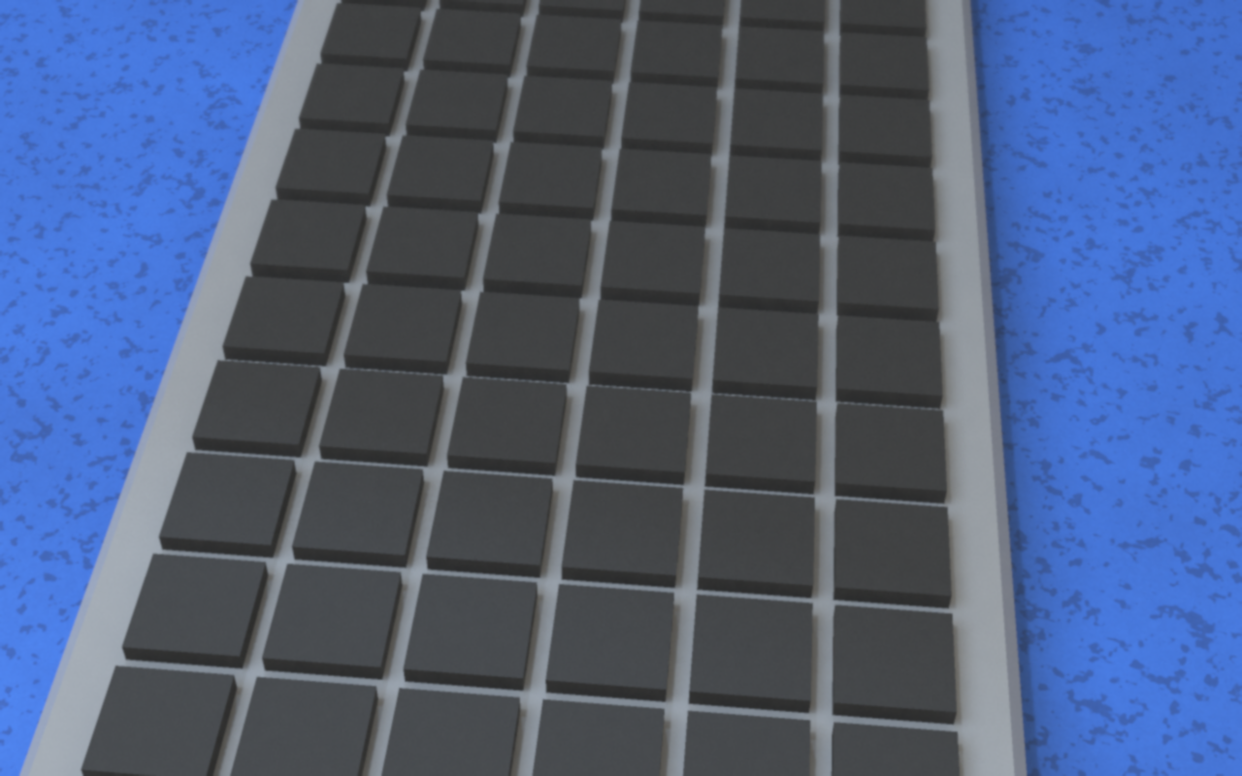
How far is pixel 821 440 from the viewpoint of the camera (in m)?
0.278

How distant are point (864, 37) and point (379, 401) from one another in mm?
124

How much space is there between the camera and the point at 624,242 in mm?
304

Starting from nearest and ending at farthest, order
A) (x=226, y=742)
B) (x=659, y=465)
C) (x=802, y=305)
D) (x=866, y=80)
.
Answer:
(x=226, y=742) < (x=659, y=465) < (x=802, y=305) < (x=866, y=80)

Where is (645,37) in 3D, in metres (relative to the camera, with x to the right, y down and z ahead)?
(0.005, -0.065, 0.343)

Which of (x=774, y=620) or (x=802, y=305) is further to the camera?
(x=802, y=305)

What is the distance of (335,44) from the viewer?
0.341 m

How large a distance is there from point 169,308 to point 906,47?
0.464 ft

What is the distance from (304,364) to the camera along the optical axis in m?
0.288

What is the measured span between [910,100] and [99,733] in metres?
0.179

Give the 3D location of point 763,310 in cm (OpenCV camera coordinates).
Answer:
(2.3, -1.2, 29.3)

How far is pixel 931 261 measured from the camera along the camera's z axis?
0.301m

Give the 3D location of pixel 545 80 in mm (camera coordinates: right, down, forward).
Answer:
(-14, -56, 334)

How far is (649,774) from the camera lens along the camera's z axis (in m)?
0.234

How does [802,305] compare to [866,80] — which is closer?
[802,305]

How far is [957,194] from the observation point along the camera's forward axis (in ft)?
1.041

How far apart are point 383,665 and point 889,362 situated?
0.092m

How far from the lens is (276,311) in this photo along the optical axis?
292mm

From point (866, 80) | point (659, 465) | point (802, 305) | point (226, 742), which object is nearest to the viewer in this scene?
point (226, 742)

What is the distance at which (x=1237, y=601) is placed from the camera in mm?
275

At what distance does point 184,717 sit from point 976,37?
0.710ft

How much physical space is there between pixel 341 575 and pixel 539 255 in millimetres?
71
